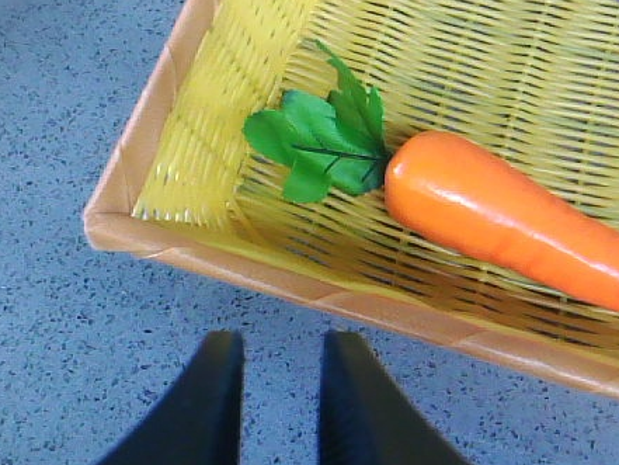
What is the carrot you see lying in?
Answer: A woven basket
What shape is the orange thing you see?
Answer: Long, with a rounded end
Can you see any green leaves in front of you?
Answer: Yes, I can see some green leaves.
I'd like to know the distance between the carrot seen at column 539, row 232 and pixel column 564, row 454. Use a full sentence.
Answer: The segment joining the carrot seen at column 539, row 232 and pixel column 564, row 454 has a length of 8.6 centimeters.
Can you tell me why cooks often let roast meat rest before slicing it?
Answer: Resting helps the meat keep more of its juices when it is cut.
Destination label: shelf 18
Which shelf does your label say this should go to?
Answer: Shelf 18
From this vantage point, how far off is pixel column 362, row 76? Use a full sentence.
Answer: Pixel column 362, row 76 appears at a camera distance of 32.5 centimeters.
